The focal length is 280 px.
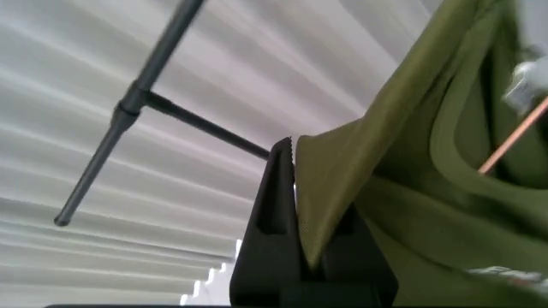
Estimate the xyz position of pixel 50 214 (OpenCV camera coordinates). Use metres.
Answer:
(-1.003, 0.263, 1.234)

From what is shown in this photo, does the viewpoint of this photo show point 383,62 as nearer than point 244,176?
Yes

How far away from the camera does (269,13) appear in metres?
0.982

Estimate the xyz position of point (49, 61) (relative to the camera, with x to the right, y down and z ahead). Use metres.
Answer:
(-0.722, -0.308, 0.883)

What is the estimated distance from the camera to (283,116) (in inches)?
51.40

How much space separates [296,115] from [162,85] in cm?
60.5

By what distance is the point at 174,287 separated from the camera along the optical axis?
6.452ft

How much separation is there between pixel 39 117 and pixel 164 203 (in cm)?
65.0

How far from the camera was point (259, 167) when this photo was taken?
146.8 centimetres

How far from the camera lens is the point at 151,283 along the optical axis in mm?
1863

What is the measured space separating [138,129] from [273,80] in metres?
0.589

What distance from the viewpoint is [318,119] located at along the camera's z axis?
4.471 ft

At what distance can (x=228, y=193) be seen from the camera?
1.525 metres

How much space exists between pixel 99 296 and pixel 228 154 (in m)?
1.393

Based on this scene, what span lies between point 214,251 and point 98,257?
660mm

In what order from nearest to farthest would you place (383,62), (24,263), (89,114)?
(89,114), (383,62), (24,263)

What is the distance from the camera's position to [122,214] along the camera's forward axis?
1386 mm

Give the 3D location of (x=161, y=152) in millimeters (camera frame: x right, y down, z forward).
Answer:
(-496, -15, 1235)

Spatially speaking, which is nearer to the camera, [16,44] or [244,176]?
[16,44]

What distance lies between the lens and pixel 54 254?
1.432m

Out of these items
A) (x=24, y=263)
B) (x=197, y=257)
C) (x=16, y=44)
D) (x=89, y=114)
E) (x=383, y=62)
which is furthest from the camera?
(x=197, y=257)

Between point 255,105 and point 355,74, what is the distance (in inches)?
18.68
